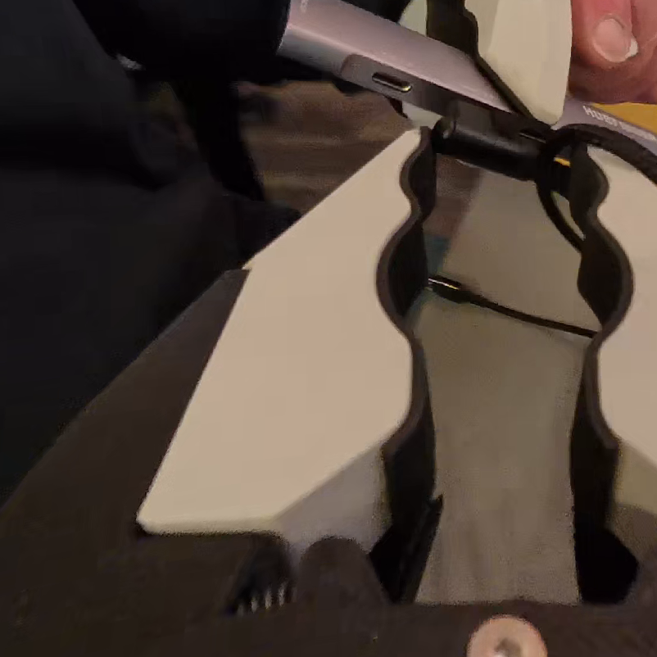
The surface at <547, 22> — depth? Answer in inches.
roughly 5.2 inches

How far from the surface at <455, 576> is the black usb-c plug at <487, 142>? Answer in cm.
roughly 20.8 centimeters

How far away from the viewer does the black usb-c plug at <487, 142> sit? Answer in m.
roughly 0.131 meters

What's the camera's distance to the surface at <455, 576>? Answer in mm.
roughly 286 millimeters

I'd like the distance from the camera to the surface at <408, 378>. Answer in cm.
roughly 8.0 centimeters

